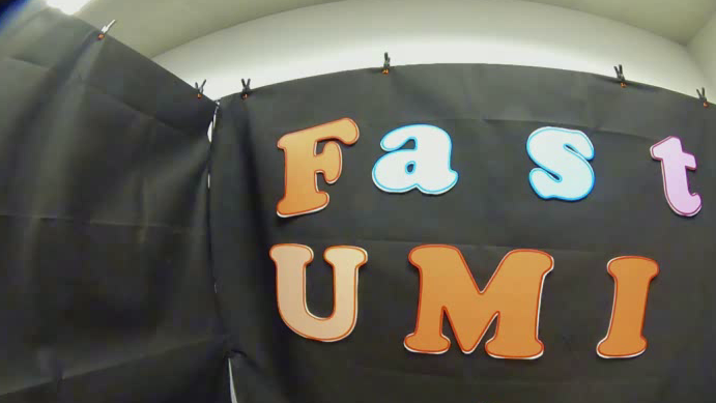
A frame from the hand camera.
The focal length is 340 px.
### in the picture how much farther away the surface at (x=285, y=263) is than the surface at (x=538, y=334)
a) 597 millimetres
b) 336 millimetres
b

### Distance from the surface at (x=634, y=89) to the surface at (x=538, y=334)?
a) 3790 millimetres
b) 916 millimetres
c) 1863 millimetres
b

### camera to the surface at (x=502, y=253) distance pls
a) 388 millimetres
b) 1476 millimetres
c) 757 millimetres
c

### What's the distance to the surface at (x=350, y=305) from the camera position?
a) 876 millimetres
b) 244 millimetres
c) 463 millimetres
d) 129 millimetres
a

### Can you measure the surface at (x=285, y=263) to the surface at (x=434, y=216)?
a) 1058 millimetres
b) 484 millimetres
b

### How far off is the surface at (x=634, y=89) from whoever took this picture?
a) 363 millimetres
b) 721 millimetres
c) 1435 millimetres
b

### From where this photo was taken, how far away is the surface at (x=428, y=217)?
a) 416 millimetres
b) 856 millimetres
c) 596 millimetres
b

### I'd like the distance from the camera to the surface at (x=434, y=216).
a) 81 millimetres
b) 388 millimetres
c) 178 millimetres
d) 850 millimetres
d

